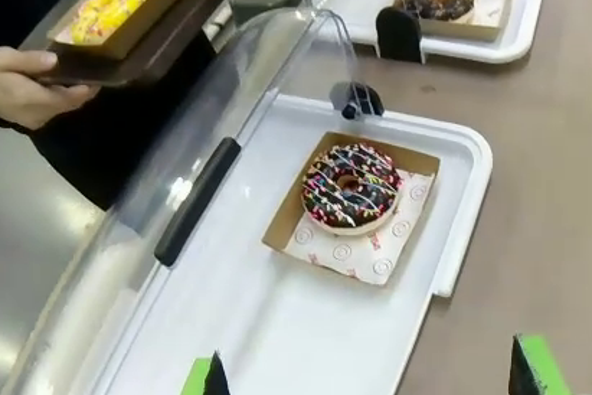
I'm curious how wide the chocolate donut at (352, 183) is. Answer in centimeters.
9.2 cm
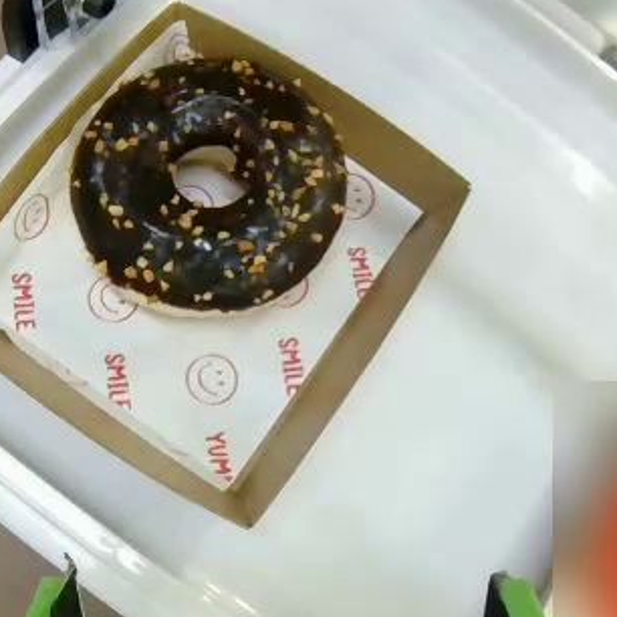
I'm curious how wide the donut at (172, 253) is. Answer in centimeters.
9.0 cm
